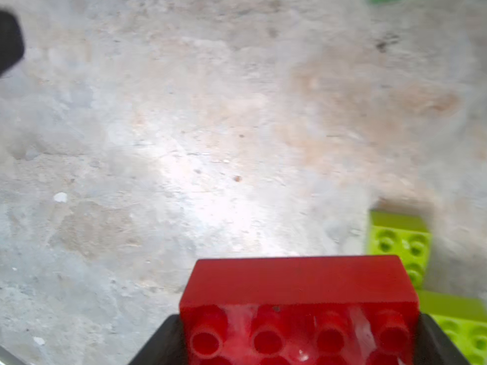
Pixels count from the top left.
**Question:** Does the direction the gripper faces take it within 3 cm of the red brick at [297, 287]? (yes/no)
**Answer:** Yes.

